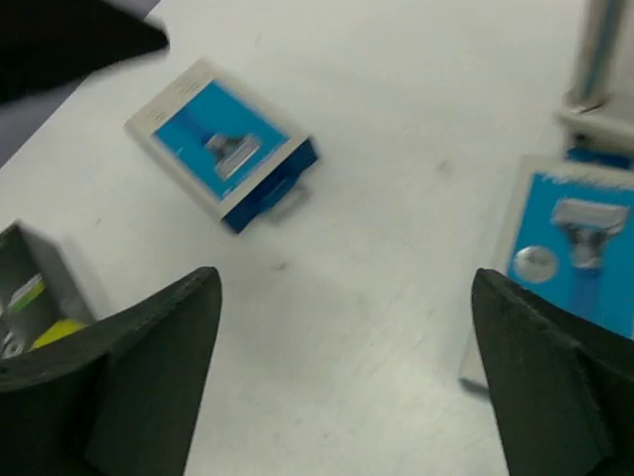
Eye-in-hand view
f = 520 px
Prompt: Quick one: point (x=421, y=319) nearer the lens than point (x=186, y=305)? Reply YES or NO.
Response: NO.

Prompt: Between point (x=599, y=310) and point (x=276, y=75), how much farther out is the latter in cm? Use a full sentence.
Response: Relative to the camera, point (x=276, y=75) is deeper than point (x=599, y=310) by 23.5 cm.

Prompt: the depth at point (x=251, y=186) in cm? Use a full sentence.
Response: Seen from the camera, point (x=251, y=186) lies at a depth of 47.7 cm.

